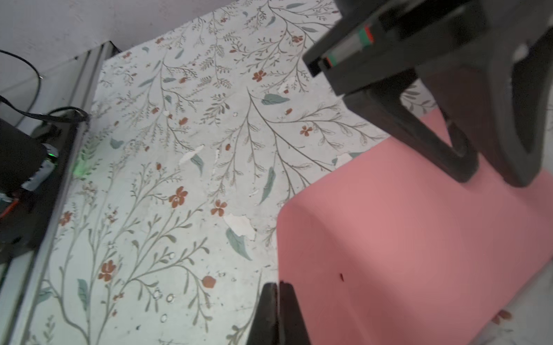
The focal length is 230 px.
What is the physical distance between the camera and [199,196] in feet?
0.70

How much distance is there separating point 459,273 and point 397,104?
9.7cm

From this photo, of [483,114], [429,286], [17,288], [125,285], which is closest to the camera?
[483,114]

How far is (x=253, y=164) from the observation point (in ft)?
0.71

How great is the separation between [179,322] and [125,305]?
0.05m

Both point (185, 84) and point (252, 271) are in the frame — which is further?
point (185, 84)

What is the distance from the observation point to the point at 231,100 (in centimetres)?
27.2

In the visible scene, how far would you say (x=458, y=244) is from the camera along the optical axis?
136 mm

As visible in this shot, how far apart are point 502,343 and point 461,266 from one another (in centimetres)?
3.5

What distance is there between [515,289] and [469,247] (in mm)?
25

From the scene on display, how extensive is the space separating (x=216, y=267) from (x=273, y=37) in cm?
28.7

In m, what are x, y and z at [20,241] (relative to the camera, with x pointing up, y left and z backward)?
(-0.061, 0.243, -0.227)

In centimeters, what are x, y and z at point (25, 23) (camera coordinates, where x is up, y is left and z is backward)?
(25.0, 44.9, -41.5)

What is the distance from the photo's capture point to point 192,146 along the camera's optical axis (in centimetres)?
24.9

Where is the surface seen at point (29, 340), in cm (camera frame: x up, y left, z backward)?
(-12.0, 18.9, -18.5)

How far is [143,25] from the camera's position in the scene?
1.531 feet

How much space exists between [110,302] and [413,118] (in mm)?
238

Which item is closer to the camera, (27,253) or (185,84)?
(27,253)

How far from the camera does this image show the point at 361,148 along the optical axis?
19.5 cm

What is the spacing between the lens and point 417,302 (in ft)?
0.43

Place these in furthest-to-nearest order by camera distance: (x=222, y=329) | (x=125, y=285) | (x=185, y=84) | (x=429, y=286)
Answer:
(x=185, y=84), (x=125, y=285), (x=222, y=329), (x=429, y=286)

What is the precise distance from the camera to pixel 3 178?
0.24 m
